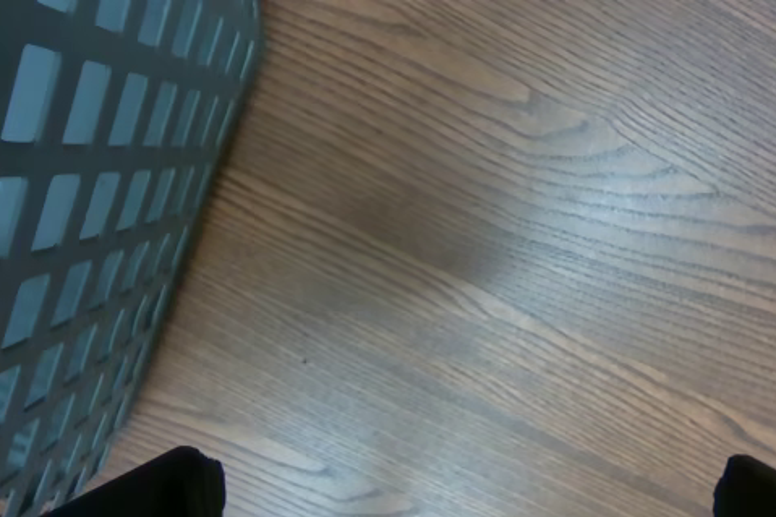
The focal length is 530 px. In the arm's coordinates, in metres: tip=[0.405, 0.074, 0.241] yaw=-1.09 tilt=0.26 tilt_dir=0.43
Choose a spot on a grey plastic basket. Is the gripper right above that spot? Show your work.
Grey plastic basket: pixel (96, 83)
Spot straight below the gripper: (459, 269)
Gap right in the image ≈ -0.113 m
Gap up in the image ≈ 0.082 m
Image right, in the arm's axes = (cos(yaw), sin(yaw)) = (cos(-1.09), sin(-1.09)) = (0.462, -0.887)
Image up, in the arm's axes = (-sin(yaw), cos(yaw)) = (0.887, 0.462)
Move = gap right × image right + gap up × image up = -0.113 × (0.462, -0.887) + 0.082 × (0.887, 0.462) = (0.021, 0.138) m
New position = tip + move = (0.405, 0.074) + (0.021, 0.138) = (0.426, 0.212) m
Length of the move = √(0.021² + 0.138²) = 0.140 m
Lined up (within 0.02 m)? 0.140 ≥ 0.02, so no
